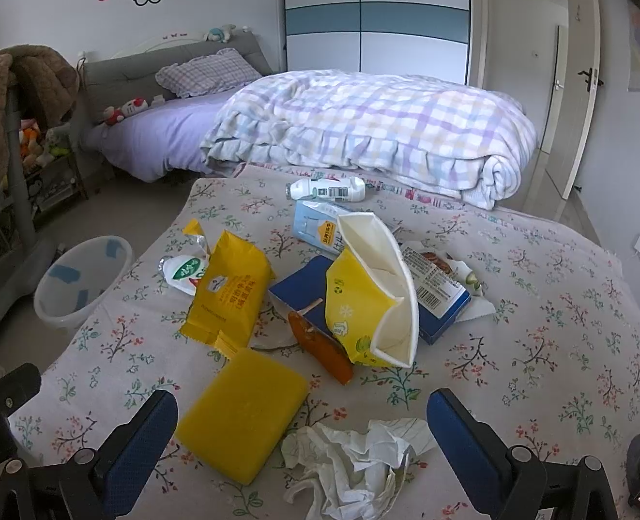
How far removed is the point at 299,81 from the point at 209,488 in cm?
72.7

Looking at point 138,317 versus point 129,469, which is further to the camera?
point 138,317

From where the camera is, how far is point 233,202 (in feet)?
1.484

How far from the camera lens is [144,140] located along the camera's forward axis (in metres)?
0.959

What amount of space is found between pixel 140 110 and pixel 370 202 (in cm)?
131.0

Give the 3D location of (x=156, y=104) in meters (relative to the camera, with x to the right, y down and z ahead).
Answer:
(-0.874, -0.909, 1.322)

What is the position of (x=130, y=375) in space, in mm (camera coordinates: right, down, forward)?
(-167, 96, 209)

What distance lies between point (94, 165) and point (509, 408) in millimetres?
2067

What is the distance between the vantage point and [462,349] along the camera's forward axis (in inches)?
9.54

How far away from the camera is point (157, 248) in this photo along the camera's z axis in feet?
1.175

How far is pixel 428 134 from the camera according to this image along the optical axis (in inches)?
16.43

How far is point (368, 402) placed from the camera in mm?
204

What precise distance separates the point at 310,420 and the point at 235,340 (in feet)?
0.285

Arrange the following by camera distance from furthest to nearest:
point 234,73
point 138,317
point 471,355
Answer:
1. point 234,73
2. point 138,317
3. point 471,355

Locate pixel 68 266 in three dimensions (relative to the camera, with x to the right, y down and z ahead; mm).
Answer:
(-426, -9, 376)

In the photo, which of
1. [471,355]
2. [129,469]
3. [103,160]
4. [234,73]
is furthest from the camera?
[234,73]

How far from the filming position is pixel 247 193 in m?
0.474

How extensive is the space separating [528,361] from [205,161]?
2.579ft

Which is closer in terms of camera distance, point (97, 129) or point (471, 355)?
point (471, 355)

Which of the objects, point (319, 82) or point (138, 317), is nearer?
point (138, 317)

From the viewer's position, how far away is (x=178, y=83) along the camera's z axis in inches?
55.44

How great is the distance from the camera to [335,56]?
2.206m

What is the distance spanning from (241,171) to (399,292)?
421 mm
